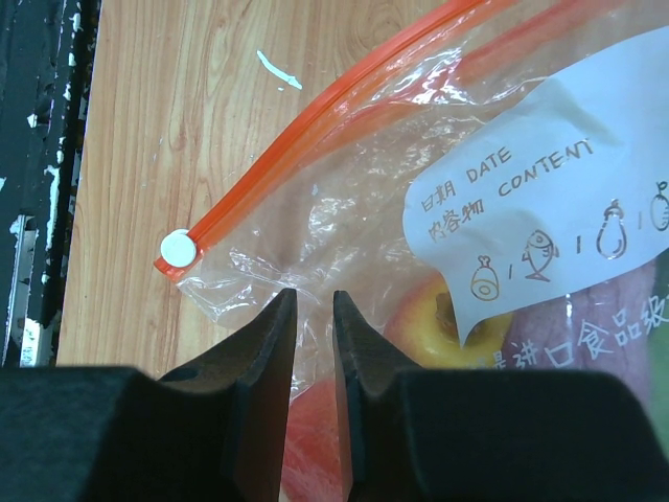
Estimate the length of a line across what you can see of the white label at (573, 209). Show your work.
Physical size ≈ 4.9 cm
Opposite edges: (521, 101), (607, 278)
Size in the image = √((607 - 521)² + (278 - 101)²) = 197 px
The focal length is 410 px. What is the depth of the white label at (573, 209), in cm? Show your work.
Distance from the camera = focal length × physical size / size in the image = 410 × 4.9 / 197 = 10.2 cm
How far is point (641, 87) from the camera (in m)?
0.102
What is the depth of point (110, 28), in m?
0.237
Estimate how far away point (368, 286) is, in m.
0.215
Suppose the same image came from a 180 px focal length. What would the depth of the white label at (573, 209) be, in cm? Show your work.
Distance from the camera = focal length × physical size / size in the image = 180 × 4.9 / 197 = 4.5 cm
